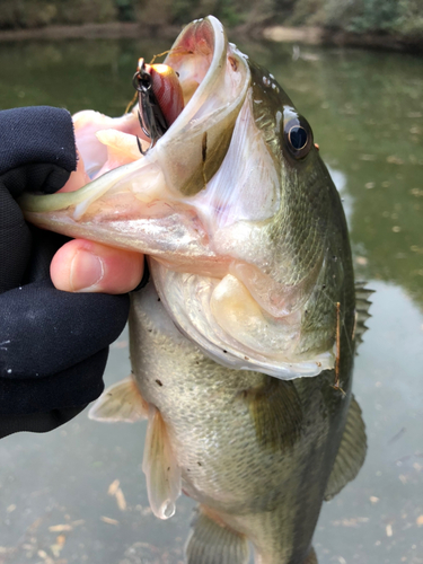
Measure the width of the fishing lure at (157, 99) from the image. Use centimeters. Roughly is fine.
Approximately 2 centimeters.
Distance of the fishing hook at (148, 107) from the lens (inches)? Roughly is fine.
The depth is 10 inches.
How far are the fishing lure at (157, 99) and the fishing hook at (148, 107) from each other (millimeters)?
Just about 5 millimeters.
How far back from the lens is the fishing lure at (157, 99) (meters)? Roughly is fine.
About 0.24 meters from the camera.
